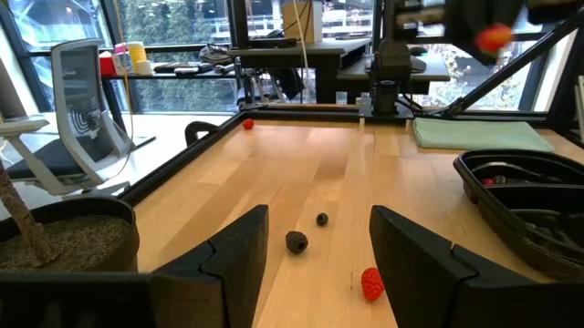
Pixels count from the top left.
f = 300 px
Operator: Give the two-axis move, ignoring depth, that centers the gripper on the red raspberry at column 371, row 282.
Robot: right 6.3 centimetres, down 14.4 centimetres
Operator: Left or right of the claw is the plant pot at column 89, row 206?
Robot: left
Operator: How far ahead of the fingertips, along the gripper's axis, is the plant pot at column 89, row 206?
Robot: about 14.1 centimetres
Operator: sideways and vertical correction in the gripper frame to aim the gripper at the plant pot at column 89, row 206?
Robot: left 19.7 centimetres, down 6.9 centimetres
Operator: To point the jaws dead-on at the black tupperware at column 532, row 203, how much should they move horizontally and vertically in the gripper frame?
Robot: right 29.0 centimetres, down 11.4 centimetres
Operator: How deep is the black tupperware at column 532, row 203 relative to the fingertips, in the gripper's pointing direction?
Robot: about 23.6 centimetres
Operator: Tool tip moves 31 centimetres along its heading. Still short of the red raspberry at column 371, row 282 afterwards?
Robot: no
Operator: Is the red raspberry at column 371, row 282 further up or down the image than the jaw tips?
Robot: down
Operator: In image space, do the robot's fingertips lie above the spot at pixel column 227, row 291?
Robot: yes
